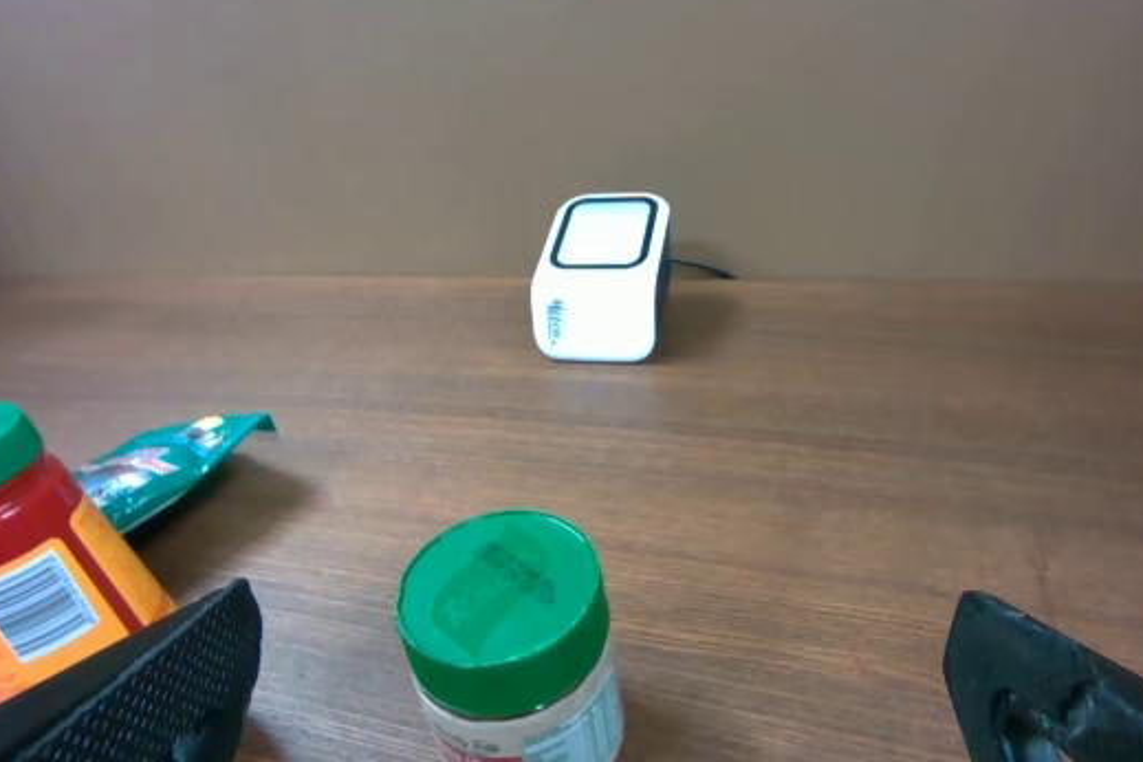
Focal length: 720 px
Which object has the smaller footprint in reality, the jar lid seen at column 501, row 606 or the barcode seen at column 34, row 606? The barcode
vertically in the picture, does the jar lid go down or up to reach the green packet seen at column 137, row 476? Up
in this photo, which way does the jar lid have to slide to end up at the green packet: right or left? Left
